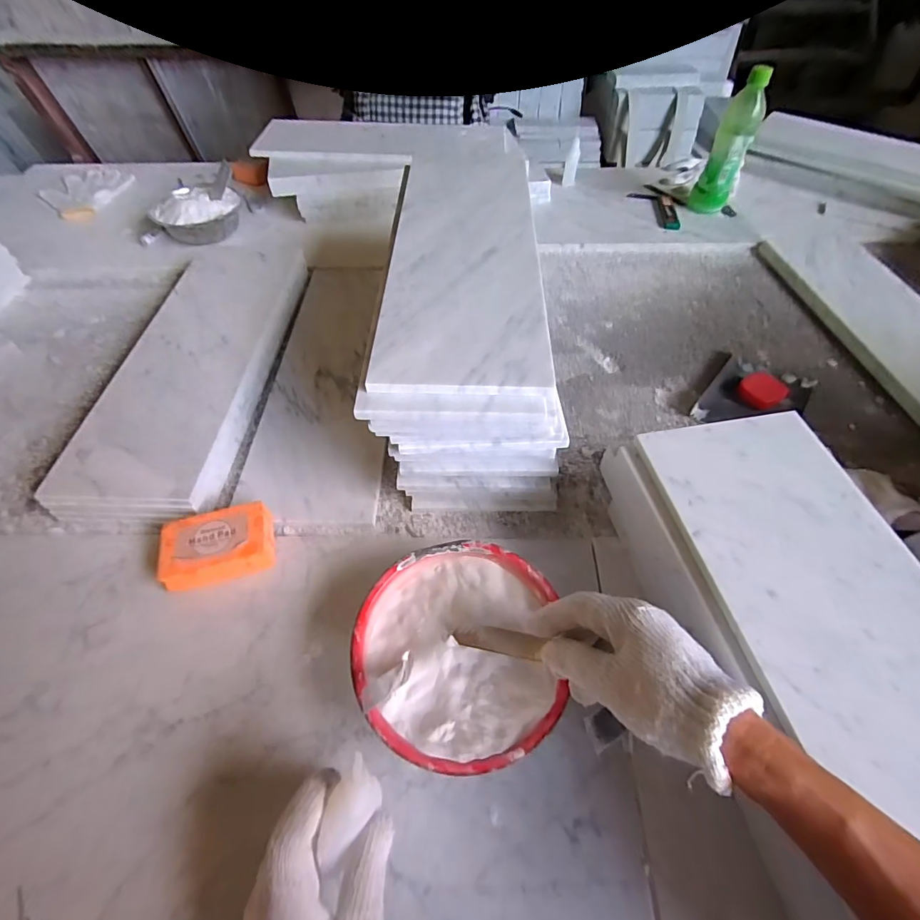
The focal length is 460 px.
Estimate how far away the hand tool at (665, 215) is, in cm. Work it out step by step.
Opposite edges: (660, 195), (672, 230)
Physical size across the line of sight ~ 6.9 cm
Apparent size = sqrt((672 - 660)**2 + (230 - 195)**2) = 37 px
Distance from the camera = focal length * physical size / apparent size = 460 * 6.9 / 37 = 85.8 cm
